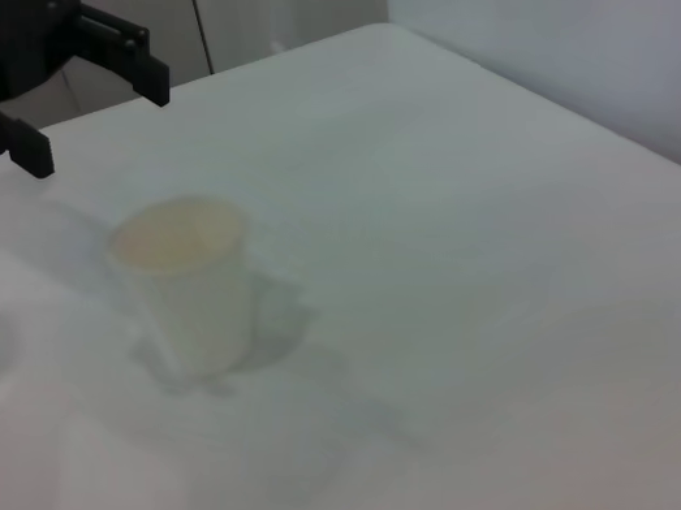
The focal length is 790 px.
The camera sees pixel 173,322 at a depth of 0.419 meters.
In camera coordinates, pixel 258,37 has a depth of 1.957 meters.
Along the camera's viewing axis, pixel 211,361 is 0.441 meters out.
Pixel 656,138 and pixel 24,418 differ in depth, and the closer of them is pixel 24,418.
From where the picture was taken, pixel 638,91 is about 0.601 meters away.
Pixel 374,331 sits 0.464 meters from the camera.
